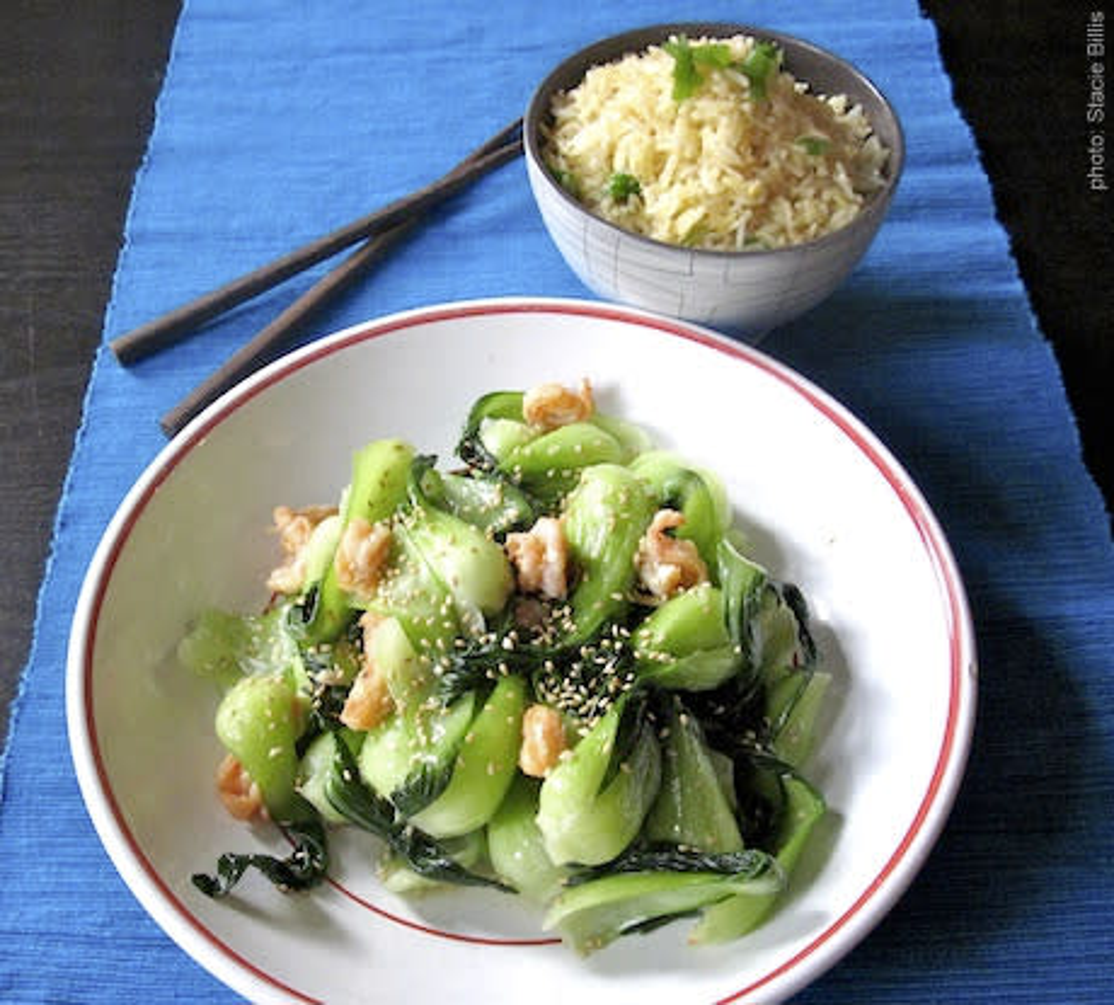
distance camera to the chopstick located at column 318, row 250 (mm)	631
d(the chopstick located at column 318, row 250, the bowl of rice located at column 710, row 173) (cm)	15.2
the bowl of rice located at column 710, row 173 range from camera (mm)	565
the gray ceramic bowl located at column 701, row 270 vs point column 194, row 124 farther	point column 194, row 124
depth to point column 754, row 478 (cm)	53.7
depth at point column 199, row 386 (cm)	59.9
